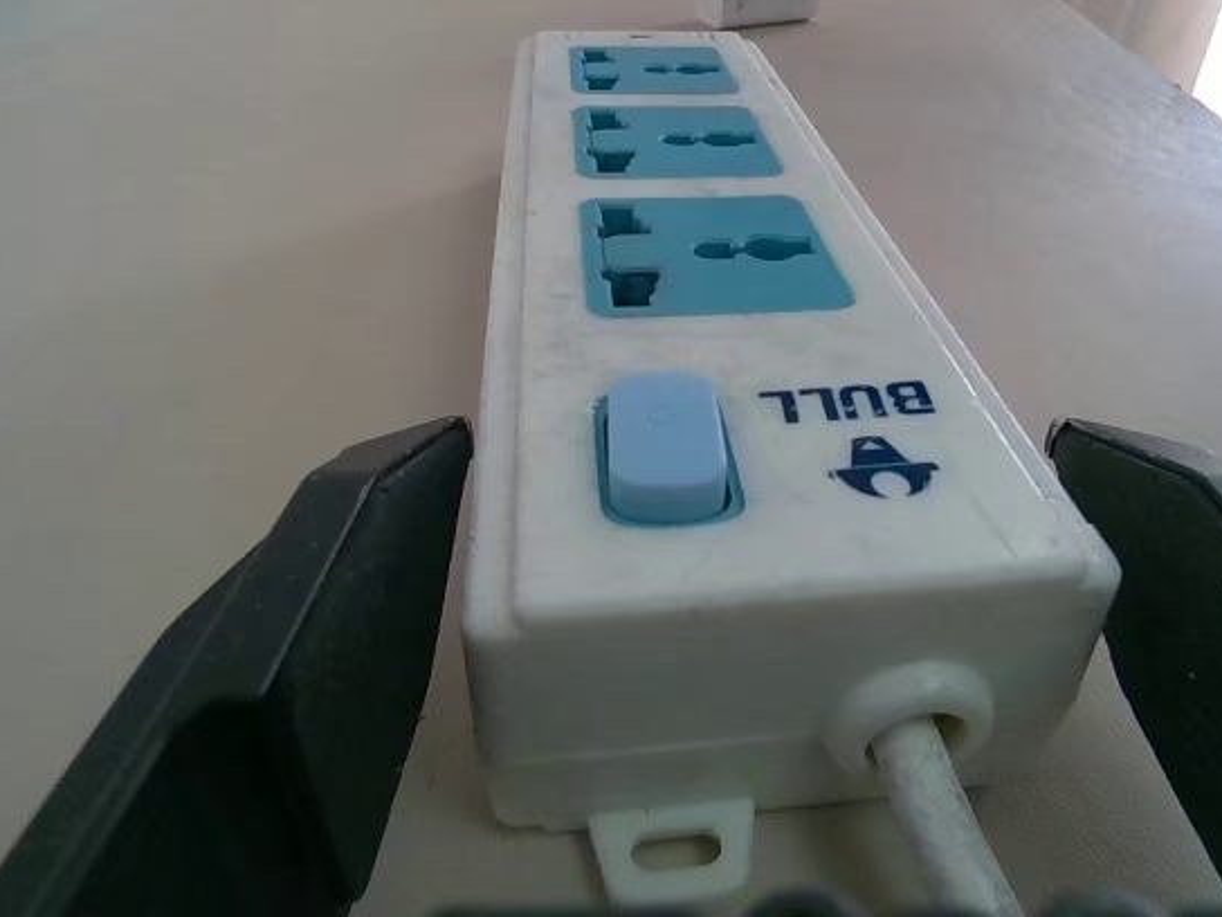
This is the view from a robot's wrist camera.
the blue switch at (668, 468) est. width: 11 mm
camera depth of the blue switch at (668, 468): 78 mm
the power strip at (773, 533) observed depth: 76 mm
